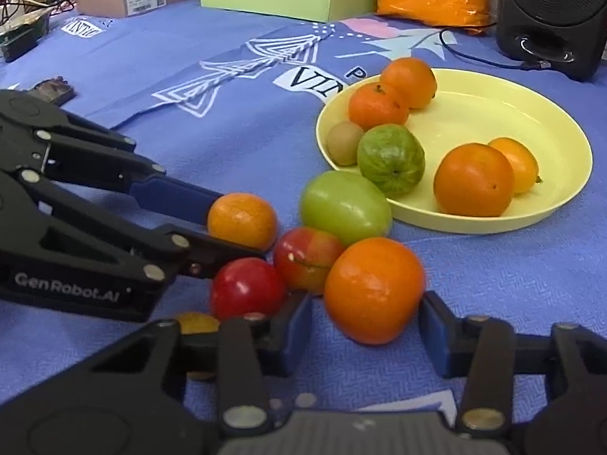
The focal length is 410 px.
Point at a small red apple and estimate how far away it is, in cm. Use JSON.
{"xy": [305, 254], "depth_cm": 15.9}
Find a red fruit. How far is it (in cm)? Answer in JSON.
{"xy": [247, 285], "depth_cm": 14.2}
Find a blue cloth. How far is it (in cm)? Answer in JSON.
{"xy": [217, 95], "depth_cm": 31.2}
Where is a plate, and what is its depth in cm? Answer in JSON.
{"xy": [472, 105], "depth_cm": 31.2}
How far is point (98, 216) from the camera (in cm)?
11.4
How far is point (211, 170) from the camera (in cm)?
23.5
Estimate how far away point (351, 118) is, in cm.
26.8
